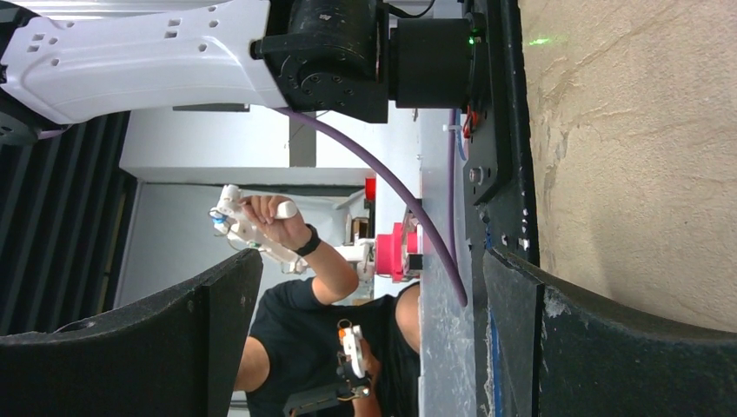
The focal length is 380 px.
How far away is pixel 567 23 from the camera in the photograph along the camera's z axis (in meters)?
0.16

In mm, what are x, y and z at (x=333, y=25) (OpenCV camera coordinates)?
(-26, -115, 229)

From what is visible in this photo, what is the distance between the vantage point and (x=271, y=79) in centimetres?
24.4

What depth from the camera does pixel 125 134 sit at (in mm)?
2659

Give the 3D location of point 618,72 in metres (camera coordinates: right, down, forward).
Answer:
(0.080, -0.046, 0.122)

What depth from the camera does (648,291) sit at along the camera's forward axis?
0.11m

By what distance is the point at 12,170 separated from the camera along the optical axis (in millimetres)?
1882

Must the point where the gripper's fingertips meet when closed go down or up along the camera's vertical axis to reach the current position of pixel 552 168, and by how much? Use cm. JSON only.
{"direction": "up", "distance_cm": 3.7}

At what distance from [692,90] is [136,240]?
322.9 cm

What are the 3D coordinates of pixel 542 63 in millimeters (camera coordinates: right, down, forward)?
(83, -74, 185)

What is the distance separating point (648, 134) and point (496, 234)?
14.3 centimetres

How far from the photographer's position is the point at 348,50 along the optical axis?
0.23m

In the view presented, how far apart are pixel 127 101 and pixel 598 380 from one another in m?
0.33

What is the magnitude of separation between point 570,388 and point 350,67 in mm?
209

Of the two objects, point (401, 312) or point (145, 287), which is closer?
point (401, 312)

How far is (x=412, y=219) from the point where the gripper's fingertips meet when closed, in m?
0.59

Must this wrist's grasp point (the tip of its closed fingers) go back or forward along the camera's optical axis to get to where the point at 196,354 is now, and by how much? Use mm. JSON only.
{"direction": "back", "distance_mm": 54}

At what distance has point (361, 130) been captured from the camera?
2531 millimetres

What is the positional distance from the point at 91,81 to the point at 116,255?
2.90 m

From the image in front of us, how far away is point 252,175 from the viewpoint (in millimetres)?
2729

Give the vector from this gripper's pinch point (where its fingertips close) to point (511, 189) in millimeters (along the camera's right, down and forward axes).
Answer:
(81, -30, 71)

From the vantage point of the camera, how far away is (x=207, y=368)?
10.2 cm

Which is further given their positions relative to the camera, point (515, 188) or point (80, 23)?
point (80, 23)

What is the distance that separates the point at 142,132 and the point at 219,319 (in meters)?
3.09

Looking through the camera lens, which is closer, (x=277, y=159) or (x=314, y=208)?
(x=277, y=159)

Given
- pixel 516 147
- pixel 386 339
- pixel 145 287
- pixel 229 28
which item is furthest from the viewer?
pixel 145 287

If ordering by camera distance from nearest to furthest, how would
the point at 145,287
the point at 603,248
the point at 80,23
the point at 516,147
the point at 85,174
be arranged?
the point at 603,248 → the point at 516,147 → the point at 80,23 → the point at 85,174 → the point at 145,287
